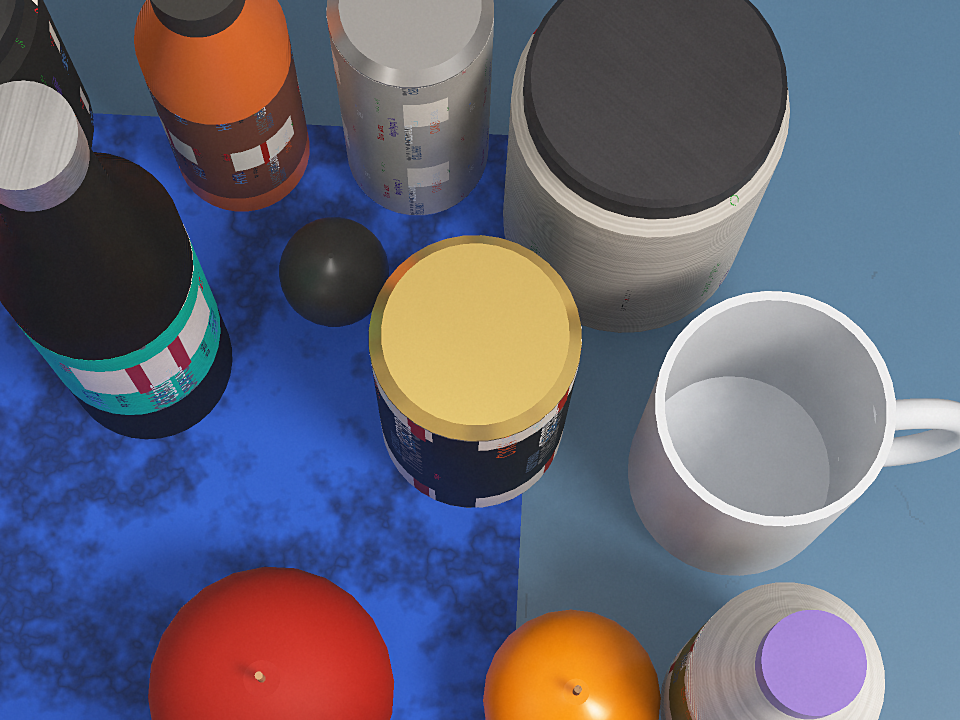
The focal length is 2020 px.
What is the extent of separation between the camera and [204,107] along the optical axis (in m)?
0.657

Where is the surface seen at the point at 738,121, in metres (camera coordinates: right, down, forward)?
(0.079, -0.073, 0.621)

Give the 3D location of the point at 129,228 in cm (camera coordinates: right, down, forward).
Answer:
(-10.1, -3.8, 58.0)

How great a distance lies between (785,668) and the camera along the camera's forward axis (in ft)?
1.878

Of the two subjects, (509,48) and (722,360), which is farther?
(509,48)

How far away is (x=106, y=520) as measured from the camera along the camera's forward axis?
0.729 meters

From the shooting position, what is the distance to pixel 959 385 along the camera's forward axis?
2.449 feet

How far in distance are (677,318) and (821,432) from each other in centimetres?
6.7

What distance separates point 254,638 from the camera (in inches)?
25.40

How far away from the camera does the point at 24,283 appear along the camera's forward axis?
585mm

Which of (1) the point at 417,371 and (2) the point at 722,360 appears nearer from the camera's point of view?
(1) the point at 417,371

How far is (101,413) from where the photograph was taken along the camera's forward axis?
70.6cm

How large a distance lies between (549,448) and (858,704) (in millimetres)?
145

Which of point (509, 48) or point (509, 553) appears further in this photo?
point (509, 48)

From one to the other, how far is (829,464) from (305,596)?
202 millimetres

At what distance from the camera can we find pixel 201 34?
2.051 ft

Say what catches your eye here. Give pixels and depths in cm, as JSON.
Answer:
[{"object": "can", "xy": [474, 368], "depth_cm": 61.8}, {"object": "ball", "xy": [333, 271], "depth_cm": 71.2}]

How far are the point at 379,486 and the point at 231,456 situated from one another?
0.180 ft
